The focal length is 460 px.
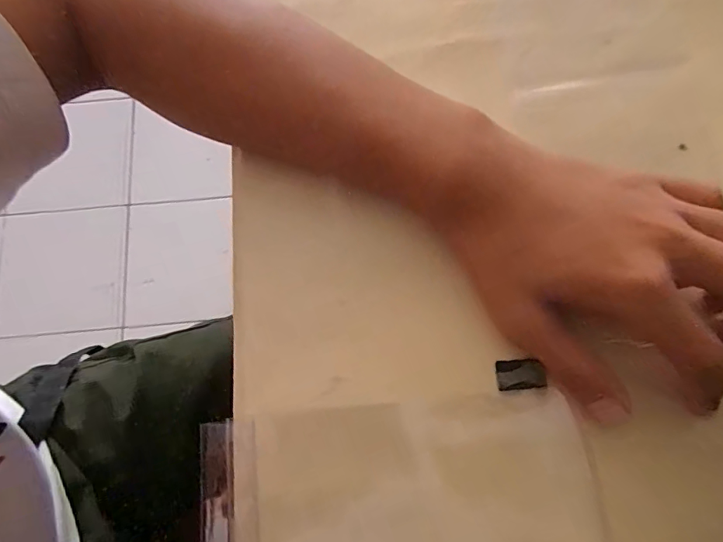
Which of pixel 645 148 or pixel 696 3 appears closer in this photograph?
pixel 645 148

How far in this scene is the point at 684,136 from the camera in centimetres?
25.4

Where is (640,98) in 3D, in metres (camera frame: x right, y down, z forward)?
(0.159, -0.098, 0.259)

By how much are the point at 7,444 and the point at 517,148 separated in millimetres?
359

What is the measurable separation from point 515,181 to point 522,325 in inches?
2.58

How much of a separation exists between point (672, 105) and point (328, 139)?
196 mm

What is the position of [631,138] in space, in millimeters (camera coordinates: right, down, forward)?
(149, -73, 252)

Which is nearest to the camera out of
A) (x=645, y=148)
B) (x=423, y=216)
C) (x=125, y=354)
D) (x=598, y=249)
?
(x=598, y=249)

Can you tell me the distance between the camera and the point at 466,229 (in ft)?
0.687

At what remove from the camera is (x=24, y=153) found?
0.758 feet

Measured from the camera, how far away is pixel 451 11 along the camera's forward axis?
275 mm

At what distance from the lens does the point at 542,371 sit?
0.212m

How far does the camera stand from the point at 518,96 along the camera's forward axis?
0.257m

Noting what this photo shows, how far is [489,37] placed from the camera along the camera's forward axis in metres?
0.267

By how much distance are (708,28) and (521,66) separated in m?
0.124

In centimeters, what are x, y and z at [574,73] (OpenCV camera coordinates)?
(12.2, -11.3, 26.2)

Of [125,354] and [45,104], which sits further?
[125,354]

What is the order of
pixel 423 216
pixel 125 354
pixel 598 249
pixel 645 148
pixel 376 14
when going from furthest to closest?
pixel 125 354 → pixel 376 14 → pixel 645 148 → pixel 423 216 → pixel 598 249

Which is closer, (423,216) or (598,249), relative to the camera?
(598,249)

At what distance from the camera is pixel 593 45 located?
0.268 m

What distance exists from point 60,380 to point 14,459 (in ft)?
0.675

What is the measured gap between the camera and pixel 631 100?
0.849 feet

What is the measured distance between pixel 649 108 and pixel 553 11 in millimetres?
81
